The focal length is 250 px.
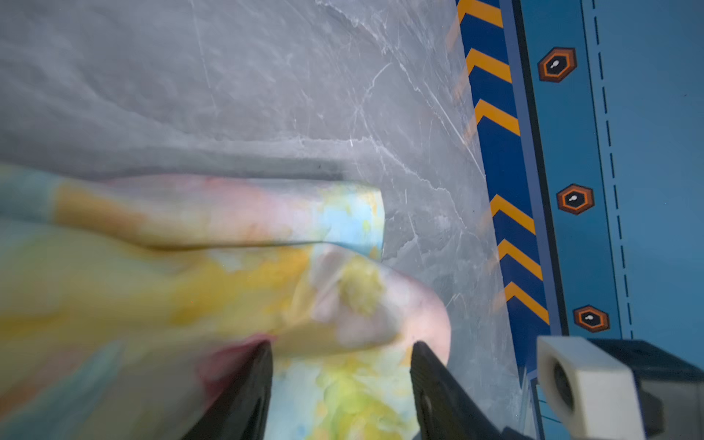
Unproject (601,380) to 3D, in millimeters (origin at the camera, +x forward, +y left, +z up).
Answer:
(98, -102, -61)

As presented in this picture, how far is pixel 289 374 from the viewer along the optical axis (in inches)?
3.78

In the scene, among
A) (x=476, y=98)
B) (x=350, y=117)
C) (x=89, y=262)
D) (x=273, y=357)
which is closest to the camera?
(x=89, y=262)

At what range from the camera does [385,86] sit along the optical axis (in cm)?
19.5

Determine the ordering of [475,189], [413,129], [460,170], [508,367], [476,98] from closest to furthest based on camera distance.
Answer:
[413,129], [460,170], [475,189], [508,367], [476,98]

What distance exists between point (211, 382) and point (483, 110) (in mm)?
523

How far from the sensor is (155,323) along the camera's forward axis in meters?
0.070

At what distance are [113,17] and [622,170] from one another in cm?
55.4

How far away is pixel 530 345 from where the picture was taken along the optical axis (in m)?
0.489

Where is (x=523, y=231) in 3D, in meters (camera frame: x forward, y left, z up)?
(0.452, -0.331, -0.027)

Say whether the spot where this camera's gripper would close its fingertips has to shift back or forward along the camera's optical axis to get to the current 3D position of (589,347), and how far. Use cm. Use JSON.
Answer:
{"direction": "forward", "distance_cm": 1.7}

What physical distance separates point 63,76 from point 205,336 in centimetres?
8.0

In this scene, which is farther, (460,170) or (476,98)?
(476,98)

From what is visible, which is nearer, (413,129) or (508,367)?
(413,129)

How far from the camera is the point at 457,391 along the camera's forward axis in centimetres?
7.0

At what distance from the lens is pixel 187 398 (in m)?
0.076

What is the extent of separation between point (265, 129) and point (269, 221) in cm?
4.4

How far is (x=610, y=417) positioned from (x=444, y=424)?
0.272 feet

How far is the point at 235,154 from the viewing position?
0.101 meters

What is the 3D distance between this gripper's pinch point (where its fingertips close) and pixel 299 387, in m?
0.021

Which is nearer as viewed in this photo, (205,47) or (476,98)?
(205,47)

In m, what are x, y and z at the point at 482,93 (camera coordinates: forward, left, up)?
(0.440, -0.249, 0.205)

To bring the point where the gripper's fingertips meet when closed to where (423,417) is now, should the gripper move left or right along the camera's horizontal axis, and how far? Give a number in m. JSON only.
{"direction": "right", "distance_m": 0.028}

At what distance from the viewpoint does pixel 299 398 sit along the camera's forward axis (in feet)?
0.322

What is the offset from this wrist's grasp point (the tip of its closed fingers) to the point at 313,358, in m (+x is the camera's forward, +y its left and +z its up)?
(0.006, 0.011, -0.003)

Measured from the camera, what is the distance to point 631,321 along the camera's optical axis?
15.40 inches

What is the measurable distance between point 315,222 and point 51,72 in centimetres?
8.6
